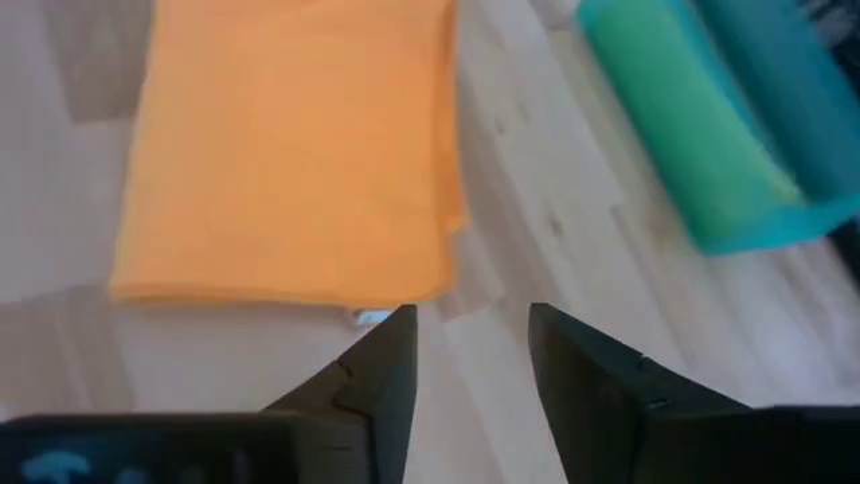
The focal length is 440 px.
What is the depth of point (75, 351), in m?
0.170
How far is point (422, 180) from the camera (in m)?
0.252
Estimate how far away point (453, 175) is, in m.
0.263
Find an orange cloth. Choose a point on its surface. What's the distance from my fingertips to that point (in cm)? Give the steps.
Where the fingertips would meet: pixel (473, 318), depth ≈ 10.9 cm
Orange cloth: pixel (293, 194), depth ≈ 22.1 cm
Ahead = object depth - fingertip depth = 22.1 - 10.9 = 11.2 cm
Right of the fingertips ≈ -8.0 cm
Down from the fingertips ≈ -4.4 cm
Straight-line distance = √(ahead² + right² + down²) = √(11.2² + (-8.0)² + (-4.4)²) = 14.4 cm
